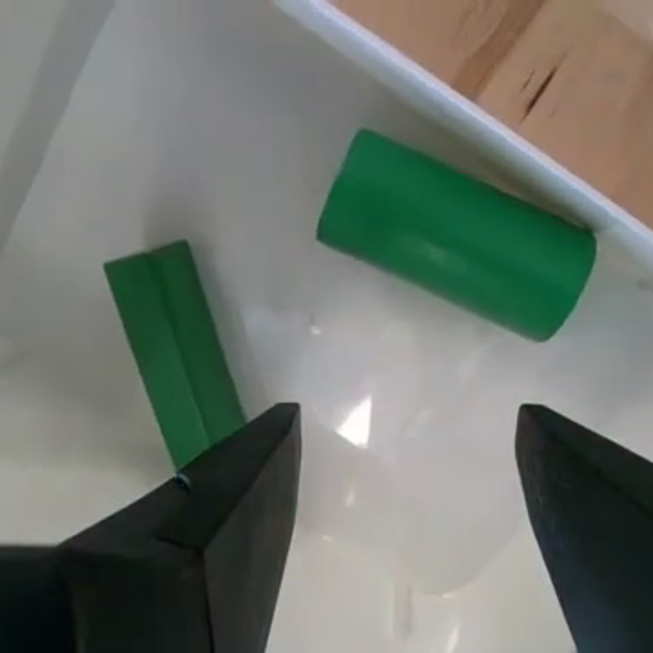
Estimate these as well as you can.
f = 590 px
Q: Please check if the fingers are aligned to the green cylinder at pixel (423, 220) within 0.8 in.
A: no
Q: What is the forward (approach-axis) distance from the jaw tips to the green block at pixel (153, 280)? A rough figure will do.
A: roughly 2 in
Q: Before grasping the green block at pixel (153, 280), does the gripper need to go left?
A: yes
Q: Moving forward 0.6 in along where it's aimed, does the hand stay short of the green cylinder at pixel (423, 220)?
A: yes
